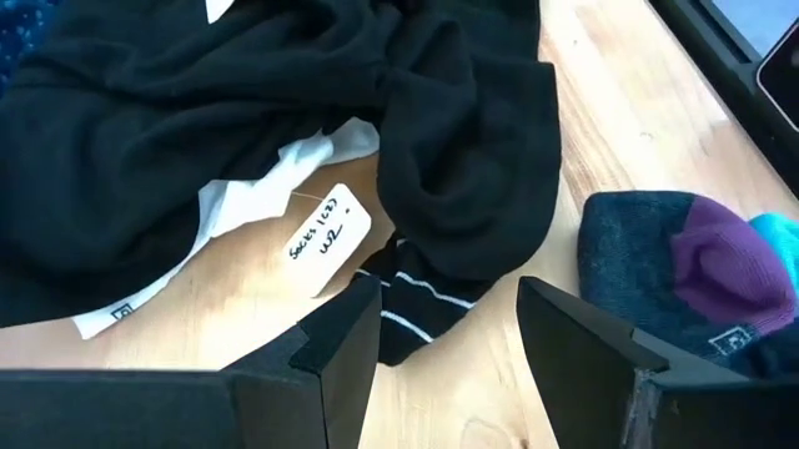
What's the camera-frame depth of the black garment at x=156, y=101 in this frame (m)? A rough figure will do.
0.19 meters.
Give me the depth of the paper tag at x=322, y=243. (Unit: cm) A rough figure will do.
20 centimeters.
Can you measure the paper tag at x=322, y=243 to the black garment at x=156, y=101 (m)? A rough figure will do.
0.11 meters.
